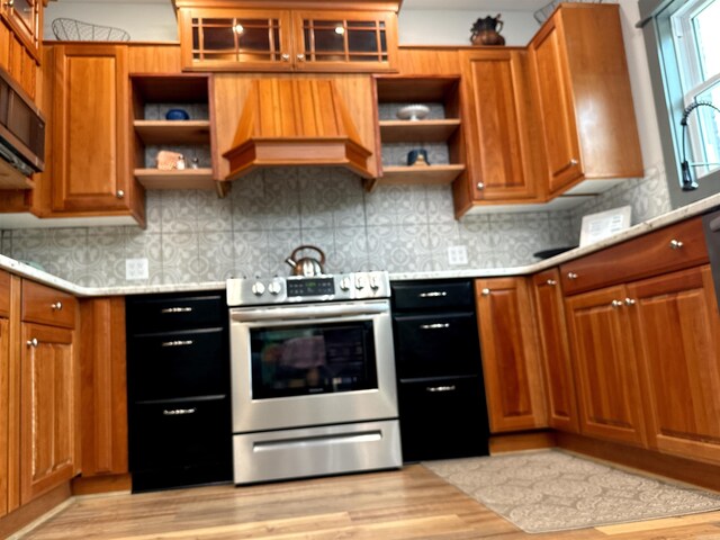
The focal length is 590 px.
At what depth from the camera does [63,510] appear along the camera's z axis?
2.34m

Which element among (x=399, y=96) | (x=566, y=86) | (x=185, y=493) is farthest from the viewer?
(x=399, y=96)

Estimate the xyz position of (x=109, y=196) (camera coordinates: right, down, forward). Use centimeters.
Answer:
(-125, -37, 296)

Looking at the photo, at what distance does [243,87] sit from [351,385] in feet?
5.39

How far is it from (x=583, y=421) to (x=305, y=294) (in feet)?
4.44

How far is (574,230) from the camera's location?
3545mm

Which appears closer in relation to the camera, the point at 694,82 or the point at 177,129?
the point at 694,82

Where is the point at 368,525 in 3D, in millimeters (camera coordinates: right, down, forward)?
(26, 778, 1802)

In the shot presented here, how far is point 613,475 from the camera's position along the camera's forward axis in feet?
7.42

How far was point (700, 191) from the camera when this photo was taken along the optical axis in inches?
98.4

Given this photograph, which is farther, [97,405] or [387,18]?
[387,18]

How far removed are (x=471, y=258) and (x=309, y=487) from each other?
1.69m

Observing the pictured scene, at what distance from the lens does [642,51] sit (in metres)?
2.84

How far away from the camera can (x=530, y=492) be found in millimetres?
2078

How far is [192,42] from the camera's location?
3107 mm

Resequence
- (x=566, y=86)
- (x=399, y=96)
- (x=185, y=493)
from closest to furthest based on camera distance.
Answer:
(x=185, y=493), (x=566, y=86), (x=399, y=96)

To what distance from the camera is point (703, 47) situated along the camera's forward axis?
8.69ft

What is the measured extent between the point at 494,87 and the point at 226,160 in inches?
60.7

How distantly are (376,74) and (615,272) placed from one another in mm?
1719

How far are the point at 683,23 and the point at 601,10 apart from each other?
1.39 feet

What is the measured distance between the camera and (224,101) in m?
3.09

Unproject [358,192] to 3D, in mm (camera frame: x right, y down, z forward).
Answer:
(-10, -452, 3475)

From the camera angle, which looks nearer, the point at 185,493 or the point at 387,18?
the point at 185,493
